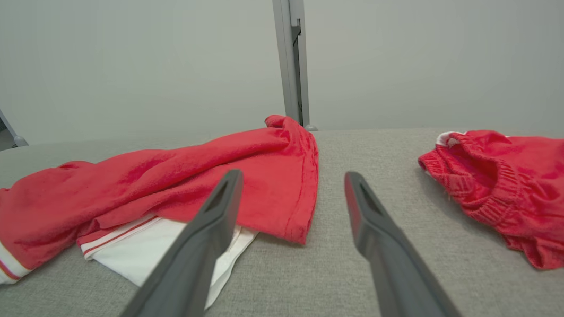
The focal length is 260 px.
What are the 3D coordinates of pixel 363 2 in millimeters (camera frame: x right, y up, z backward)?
(173, 329, -544)

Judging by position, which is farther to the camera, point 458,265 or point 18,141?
point 18,141

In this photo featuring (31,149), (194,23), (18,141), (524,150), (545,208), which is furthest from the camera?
(18,141)

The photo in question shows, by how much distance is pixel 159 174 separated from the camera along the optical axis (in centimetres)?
25.6

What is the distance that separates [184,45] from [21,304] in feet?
2.012

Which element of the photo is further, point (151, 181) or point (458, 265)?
point (151, 181)

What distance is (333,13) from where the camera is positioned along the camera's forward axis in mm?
567

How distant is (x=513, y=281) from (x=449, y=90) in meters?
0.552

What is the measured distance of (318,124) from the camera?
0.711 m

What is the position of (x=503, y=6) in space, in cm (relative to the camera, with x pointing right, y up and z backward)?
(44.6, 30.8, -49.1)

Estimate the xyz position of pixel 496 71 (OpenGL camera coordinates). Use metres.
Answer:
(0.481, 0.196, -0.550)

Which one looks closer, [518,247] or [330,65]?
[518,247]

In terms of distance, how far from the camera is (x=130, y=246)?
22.0cm

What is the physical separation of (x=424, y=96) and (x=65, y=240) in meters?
0.693

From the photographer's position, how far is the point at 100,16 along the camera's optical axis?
0.662m

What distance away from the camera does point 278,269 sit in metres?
0.191

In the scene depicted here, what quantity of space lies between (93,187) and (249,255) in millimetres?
179

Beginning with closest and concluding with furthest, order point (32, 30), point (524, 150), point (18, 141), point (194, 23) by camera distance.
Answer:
point (524, 150) → point (194, 23) → point (32, 30) → point (18, 141)

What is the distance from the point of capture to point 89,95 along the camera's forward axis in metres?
0.791

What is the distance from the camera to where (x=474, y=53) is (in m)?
0.544

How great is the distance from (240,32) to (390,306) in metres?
0.665
